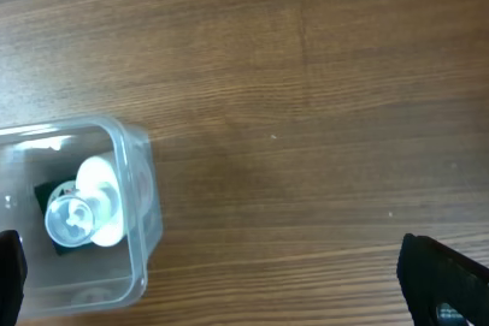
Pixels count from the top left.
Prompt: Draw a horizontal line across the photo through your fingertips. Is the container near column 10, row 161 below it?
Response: no

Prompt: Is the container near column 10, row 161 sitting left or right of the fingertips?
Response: left

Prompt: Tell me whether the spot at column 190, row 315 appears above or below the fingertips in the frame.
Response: below

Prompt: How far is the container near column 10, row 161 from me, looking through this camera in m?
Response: 0.375 metres

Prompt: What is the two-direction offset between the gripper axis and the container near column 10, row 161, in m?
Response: left by 0.206 metres, then down by 0.132 metres

